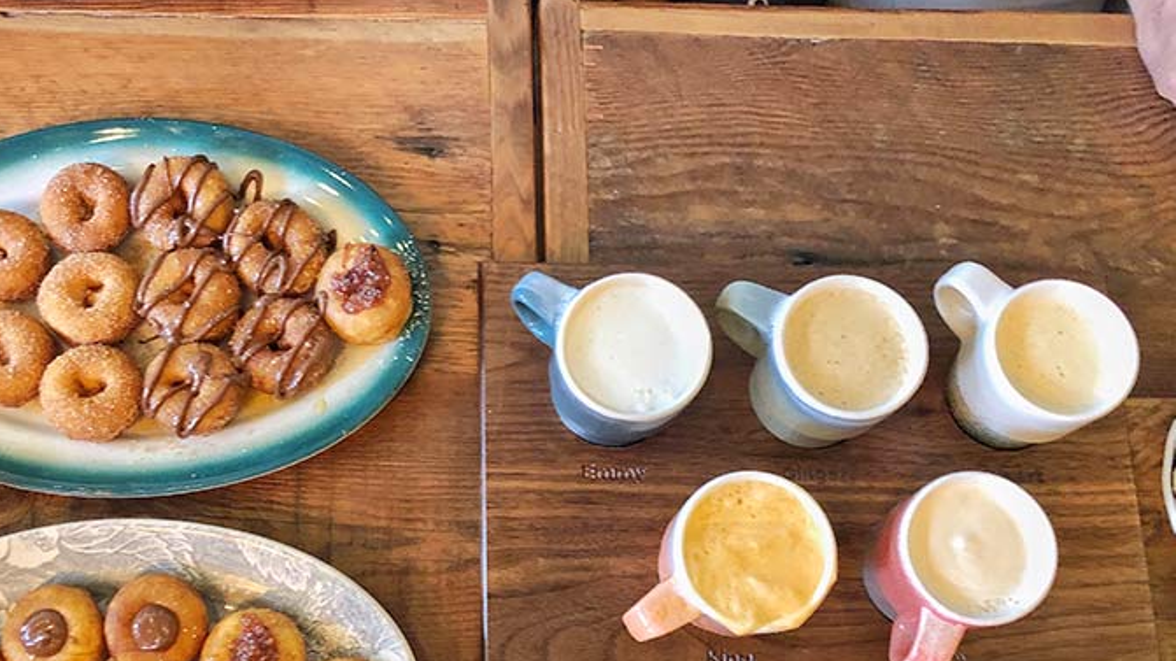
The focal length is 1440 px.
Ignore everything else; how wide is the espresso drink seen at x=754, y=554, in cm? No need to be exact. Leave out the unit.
8

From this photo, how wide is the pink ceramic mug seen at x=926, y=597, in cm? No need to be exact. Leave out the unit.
8

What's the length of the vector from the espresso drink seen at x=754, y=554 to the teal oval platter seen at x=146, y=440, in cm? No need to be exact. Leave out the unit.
35

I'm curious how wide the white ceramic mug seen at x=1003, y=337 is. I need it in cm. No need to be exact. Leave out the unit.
10

